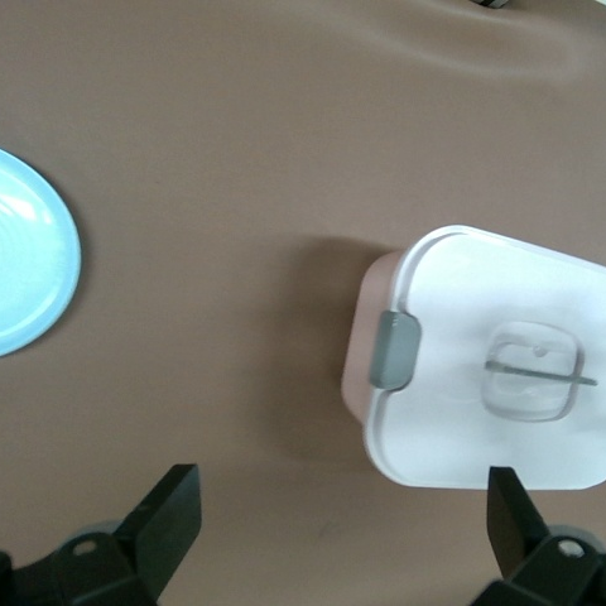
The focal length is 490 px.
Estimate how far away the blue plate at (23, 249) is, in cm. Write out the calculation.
Physical size ≈ 15.5 cm
Edge pixels: (23, 163), (23, 345)
Size in the image = 345 − 163 = 182 px
Distance = focal length × physical size ÷ size in the image = 490 × 15.5 ÷ 182 = 41.7 cm
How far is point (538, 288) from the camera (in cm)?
46.4
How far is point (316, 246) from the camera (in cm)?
53.3
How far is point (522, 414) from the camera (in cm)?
47.5
